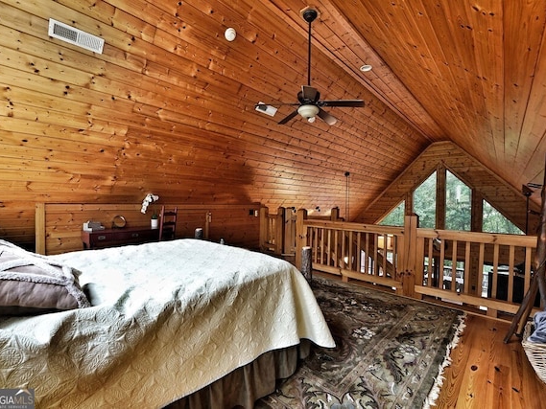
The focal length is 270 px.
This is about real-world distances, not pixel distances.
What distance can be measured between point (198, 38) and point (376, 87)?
102 inches

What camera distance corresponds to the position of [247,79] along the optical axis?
337cm

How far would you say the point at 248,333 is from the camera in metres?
1.61

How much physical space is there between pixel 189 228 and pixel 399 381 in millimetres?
4064

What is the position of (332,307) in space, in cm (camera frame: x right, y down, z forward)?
(64, 112, 291)

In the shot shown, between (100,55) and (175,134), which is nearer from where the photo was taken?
(100,55)

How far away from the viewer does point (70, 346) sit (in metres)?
1.02

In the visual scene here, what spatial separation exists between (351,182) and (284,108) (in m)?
3.75

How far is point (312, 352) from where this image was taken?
208 centimetres

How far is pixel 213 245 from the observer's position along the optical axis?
2.61 meters

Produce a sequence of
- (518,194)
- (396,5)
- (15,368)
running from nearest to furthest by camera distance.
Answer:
(15,368), (396,5), (518,194)

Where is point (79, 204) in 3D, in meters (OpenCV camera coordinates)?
(-2.64, 0.00, 3.78)

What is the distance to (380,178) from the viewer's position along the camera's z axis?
772 centimetres

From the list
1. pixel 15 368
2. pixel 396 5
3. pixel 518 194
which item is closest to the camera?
pixel 15 368

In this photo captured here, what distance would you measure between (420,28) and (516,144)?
1.92 m

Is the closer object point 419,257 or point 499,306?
point 499,306

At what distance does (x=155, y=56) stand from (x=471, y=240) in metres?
3.75

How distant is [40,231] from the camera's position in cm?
347

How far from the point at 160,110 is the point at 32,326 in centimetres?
277

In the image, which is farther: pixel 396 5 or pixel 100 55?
pixel 100 55

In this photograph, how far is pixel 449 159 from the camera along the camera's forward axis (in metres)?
7.12

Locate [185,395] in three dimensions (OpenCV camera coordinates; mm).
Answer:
(-424, 931, 1333)

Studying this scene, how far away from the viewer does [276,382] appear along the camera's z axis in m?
1.79
